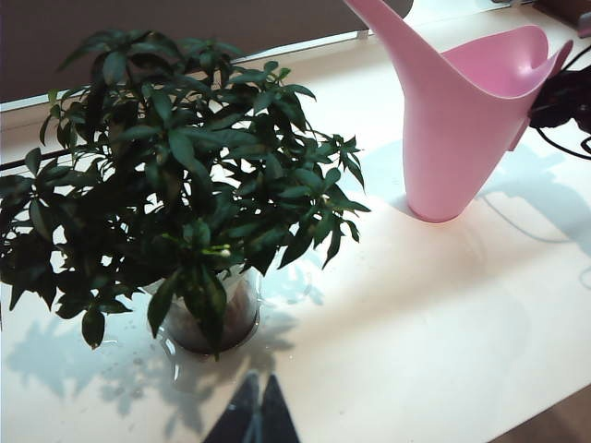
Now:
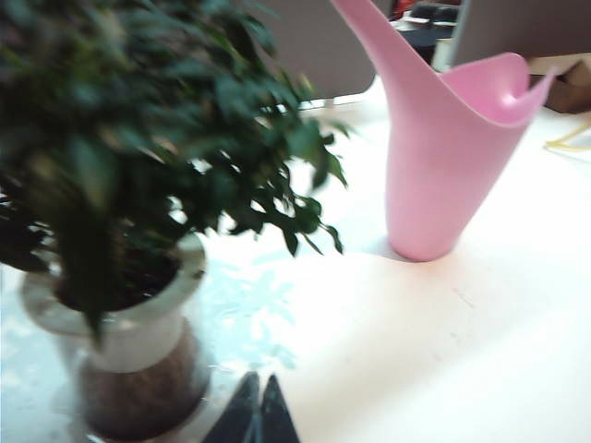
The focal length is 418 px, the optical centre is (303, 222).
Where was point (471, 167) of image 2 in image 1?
[479, 150]
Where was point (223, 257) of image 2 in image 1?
hidden
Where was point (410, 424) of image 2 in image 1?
[406, 350]
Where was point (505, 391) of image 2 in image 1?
[484, 330]
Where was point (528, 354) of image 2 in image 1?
[510, 301]
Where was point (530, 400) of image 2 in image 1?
[503, 337]
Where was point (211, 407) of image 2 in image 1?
[260, 331]
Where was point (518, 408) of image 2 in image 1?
[492, 343]
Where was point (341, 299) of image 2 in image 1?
[361, 249]
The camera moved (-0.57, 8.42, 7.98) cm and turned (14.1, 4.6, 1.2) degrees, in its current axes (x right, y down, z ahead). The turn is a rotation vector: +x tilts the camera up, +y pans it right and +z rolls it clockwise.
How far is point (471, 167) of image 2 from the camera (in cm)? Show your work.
Same point in image 1: (479, 150)
Lens distortion: small
With the camera's turn undone = (479, 150) rotated by (-14.1, -4.6, -1.2) degrees = (438, 251)
Shift in y = 251 - 167 = 84 px
Pixels from centre = 251 - 222 = 29 px
Depth = (focal length * move down - pixels from centre * move ahead) / shift = (418 * 8.42 - 29 * 7.98) / 84 = (3519.56 - 231.42) / 84 = 3288.14 / 84 = 39.1 cm
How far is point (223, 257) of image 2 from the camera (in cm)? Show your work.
Same point in image 1: hidden, so can't triangulate
Depth by eye: about 48.2 cm
